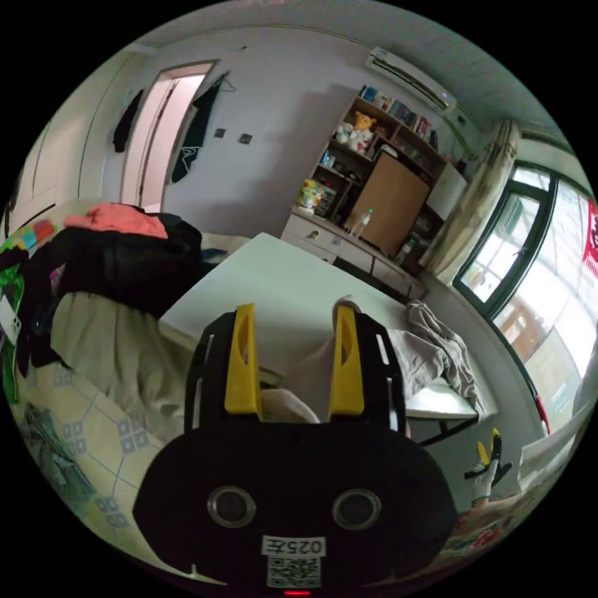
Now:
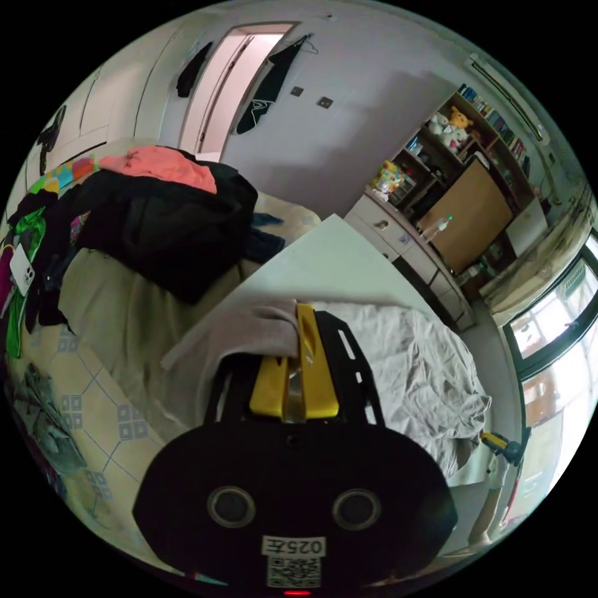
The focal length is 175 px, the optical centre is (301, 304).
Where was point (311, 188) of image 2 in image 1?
[247, 220]
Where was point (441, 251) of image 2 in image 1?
[372, 241]
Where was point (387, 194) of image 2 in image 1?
[312, 208]
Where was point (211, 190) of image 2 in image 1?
[163, 237]
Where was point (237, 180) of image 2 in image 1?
[182, 226]
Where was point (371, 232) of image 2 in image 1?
[306, 244]
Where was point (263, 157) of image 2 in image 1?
[199, 201]
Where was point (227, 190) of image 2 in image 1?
[176, 235]
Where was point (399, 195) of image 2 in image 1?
[324, 206]
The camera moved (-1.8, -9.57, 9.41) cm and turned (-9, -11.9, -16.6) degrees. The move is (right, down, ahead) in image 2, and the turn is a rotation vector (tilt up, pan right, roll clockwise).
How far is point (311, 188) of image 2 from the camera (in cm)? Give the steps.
In image 1: (247, 220)
Lens distortion: too large to triangulate
Depth ≈ 136.2 cm
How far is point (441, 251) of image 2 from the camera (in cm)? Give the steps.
In image 1: (372, 241)
Lens distortion: too large to triangulate
Depth ≈ 96.6 cm
